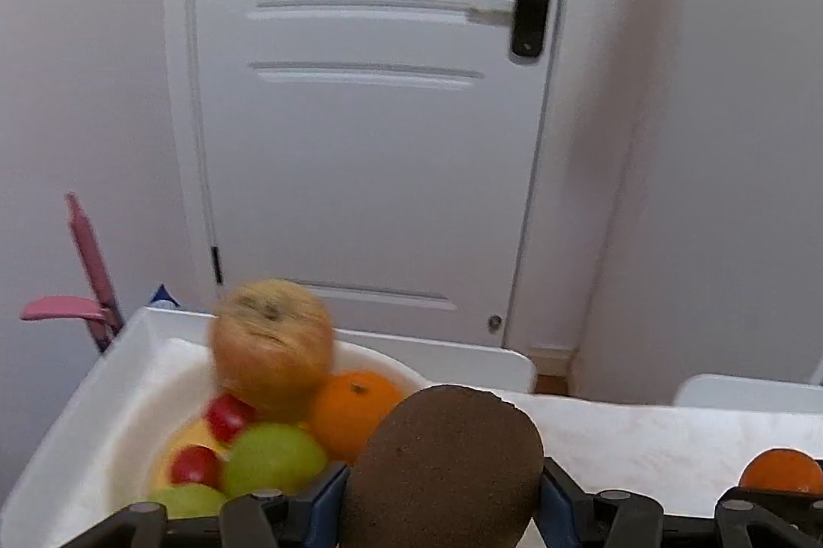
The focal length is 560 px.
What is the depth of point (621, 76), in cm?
98.7
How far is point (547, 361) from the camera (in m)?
1.48
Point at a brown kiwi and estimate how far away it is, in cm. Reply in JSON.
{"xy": [439, 501], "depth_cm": 12.4}
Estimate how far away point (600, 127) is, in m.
1.06
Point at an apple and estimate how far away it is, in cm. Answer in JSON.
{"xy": [227, 416], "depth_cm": 29.7}
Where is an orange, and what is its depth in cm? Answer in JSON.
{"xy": [788, 470], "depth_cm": 17.2}
